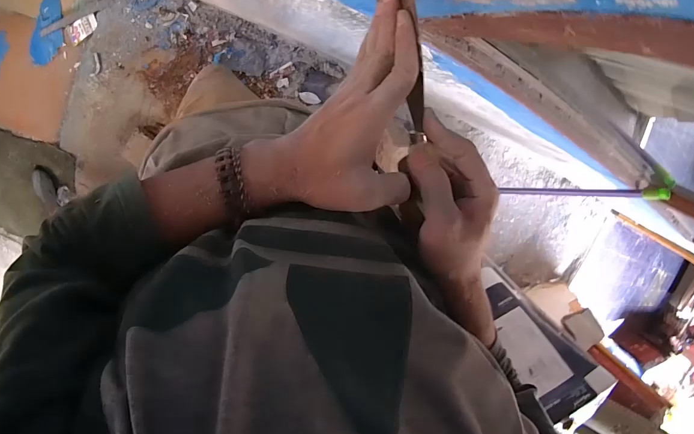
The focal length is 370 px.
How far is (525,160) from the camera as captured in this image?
1474 mm

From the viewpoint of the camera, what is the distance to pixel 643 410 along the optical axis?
1.153 metres

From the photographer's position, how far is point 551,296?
1833mm

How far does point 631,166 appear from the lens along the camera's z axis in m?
0.556

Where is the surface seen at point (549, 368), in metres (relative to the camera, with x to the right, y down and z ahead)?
(0.665, 0.536, 1.046)

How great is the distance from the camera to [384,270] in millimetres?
248

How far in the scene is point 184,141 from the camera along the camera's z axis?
1.280ft

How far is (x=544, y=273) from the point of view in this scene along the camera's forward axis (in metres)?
1.908

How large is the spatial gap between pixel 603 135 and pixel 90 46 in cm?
135.3

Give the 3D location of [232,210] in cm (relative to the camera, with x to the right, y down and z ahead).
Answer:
(-7.8, -0.3, 24.2)

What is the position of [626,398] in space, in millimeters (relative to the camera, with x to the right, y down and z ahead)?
(1235, 893, 1185)

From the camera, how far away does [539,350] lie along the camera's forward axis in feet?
3.679

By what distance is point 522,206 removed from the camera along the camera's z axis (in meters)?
1.597
